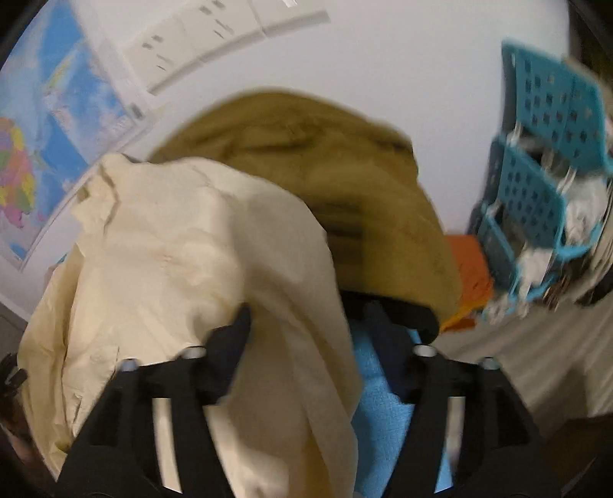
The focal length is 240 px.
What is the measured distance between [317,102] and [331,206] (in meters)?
0.162

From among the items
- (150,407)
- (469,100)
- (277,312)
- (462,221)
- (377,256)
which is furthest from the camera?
(462,221)

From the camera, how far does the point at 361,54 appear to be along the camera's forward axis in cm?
24.0

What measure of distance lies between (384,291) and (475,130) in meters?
0.461

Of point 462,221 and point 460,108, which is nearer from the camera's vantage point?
point 460,108

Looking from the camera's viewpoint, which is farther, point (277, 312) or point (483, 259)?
point (483, 259)

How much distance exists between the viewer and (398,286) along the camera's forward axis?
156 millimetres

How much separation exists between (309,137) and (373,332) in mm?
195

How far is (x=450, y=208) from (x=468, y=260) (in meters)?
0.157

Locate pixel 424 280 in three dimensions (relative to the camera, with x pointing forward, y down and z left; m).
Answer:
(0.164, 0.024, -0.091)

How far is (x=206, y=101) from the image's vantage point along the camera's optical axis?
262mm

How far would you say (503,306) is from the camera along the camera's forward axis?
533mm

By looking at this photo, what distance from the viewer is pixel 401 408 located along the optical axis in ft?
0.414

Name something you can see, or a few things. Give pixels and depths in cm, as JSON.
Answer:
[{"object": "olive-brown garment", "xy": [306, 153], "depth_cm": 20.7}]

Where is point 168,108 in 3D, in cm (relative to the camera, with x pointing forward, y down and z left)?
(25.2, -20.3, 19.9)

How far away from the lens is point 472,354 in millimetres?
595

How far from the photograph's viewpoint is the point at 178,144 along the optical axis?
26.5 cm

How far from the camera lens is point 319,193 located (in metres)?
0.179
